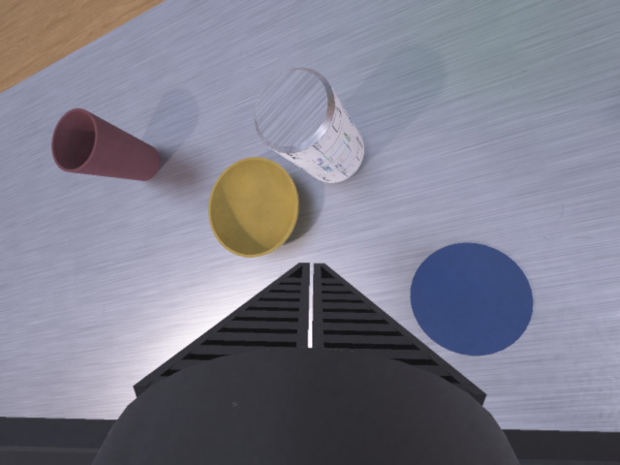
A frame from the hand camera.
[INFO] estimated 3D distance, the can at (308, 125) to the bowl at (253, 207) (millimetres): 167
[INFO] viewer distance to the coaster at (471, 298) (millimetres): 310
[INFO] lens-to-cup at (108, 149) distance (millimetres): 369
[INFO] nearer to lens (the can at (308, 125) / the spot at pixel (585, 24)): can at (308, 125)
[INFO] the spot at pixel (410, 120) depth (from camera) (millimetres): 342
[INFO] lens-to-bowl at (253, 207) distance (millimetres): 393
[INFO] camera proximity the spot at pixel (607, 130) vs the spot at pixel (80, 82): spot at pixel (607, 130)
